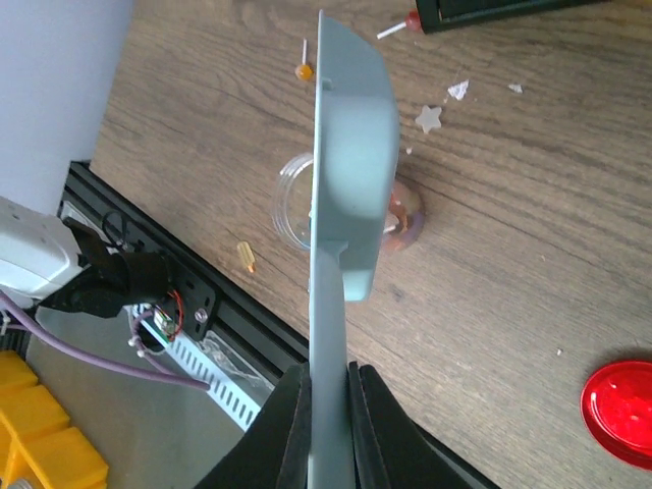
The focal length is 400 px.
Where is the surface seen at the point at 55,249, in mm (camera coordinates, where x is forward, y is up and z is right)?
(340, -4, -232)

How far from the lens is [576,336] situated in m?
0.269

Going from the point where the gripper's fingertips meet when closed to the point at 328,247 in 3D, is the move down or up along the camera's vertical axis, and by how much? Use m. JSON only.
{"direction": "up", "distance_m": 0.034}

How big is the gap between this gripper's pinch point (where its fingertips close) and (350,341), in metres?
0.275

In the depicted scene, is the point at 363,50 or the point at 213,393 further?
the point at 213,393

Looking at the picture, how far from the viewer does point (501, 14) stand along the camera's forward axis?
29.2 cm

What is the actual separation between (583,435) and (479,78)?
266 mm

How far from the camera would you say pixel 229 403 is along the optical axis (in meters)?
0.443

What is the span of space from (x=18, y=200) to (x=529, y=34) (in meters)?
0.715

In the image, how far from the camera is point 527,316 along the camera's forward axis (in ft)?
0.938

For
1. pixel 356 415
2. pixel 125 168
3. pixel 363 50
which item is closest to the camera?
pixel 356 415

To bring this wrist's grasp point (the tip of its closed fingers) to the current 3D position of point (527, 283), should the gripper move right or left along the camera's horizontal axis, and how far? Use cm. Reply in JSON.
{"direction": "right", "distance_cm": 14.6}

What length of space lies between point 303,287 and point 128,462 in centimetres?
39.3

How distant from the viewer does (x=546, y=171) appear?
28.0cm

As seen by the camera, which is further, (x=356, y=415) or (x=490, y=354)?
(x=490, y=354)

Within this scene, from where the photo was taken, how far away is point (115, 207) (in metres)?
0.571

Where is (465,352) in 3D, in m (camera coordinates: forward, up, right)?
(0.309, -0.085, 0.110)

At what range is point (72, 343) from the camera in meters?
0.636

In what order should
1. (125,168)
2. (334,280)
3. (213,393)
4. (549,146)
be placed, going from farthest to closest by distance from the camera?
(125,168)
(213,393)
(549,146)
(334,280)

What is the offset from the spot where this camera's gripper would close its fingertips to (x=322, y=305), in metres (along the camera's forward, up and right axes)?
(0.005, 0.019, -0.002)

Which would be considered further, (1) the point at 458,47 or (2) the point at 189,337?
(2) the point at 189,337

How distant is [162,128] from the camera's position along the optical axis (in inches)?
20.35

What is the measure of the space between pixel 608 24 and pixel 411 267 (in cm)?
21.4

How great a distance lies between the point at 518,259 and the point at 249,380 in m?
0.295

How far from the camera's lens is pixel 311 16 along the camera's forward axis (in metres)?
0.391

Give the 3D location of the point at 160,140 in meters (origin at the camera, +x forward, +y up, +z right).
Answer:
(0.519, 0.137, -0.215)

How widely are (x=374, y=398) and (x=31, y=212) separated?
0.377m
